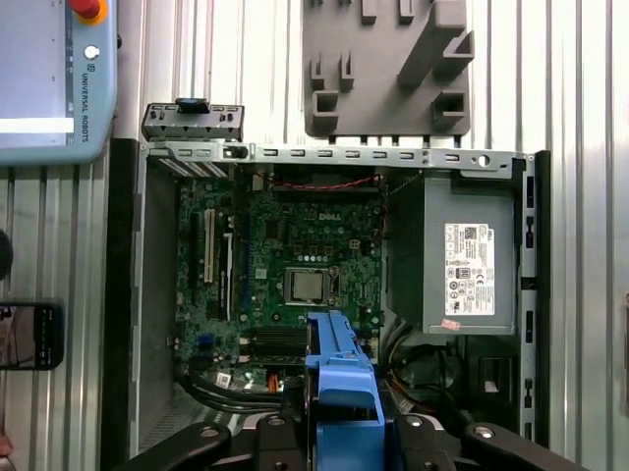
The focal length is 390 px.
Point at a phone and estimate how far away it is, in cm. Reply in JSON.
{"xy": [30, 336], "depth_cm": 45.7}
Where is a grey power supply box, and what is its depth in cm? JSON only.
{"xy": [470, 265], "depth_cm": 32.7}
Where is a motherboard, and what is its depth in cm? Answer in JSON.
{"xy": [294, 265], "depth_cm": 46.1}
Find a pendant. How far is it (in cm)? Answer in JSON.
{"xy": [50, 79], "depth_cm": 44.4}
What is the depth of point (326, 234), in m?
0.464
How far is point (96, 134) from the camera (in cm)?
43.6
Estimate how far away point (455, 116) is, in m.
0.445
